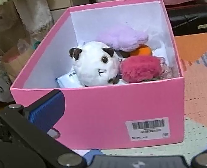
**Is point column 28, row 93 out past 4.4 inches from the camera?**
Yes

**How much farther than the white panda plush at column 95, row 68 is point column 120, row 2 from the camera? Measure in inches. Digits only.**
5.3

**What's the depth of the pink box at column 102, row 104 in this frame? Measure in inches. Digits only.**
10.1

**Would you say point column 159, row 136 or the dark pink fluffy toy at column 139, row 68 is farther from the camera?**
dark pink fluffy toy at column 139, row 68

